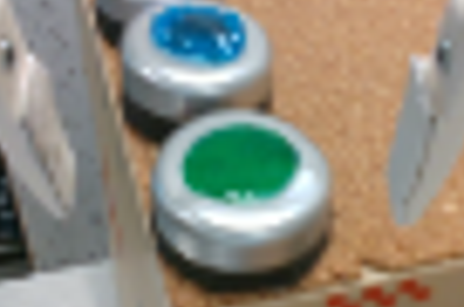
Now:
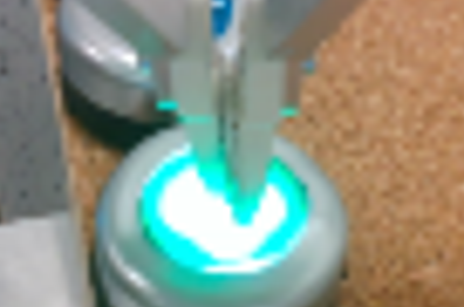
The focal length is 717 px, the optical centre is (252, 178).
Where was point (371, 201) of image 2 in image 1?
[356, 176]
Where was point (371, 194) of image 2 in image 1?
[356, 171]
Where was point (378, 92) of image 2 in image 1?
[361, 102]
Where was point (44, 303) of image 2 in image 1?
out of view
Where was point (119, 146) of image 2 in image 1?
hidden
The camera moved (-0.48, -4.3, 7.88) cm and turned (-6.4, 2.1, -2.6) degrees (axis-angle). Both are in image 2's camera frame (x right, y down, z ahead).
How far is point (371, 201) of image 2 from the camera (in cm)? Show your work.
In image 1: (356, 176)
Lens distortion: small
Corrected for the turn = (356, 176) rotated by (6.4, -2.1, 2.6) degrees = (332, 100)
Disparity in y = 100 - 201 = -101 px
Pixels from centre = 100 - 178 = -78 px
Depth = (focal length * move down - pixels from centre * move ahead) / disparity = (717 * (-4.3) - (-78) * 7.88) / (-101) = (-3083.1 - (-614.64)) / (-101) = -2468.46 / (-101) = 24.4 cm
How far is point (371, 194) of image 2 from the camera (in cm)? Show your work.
In image 1: (356, 171)
Lens distortion: small
Corrected for the turn = (356, 171) rotated by (6.4, -2.1, 2.6) degrees = (332, 95)
Disparity in y = 95 - 194 = -99 px
Pixels from centre = 95 - 178 = -83 px
Depth = (focal length * move down - pixels from centre * move ahead) / disparity = (717 * (-4.3) - (-83) * 7.88) / (-99) = (-3083.1 - (-654.04)) / (-99) = -2429.06 / (-99) = 24.5 cm
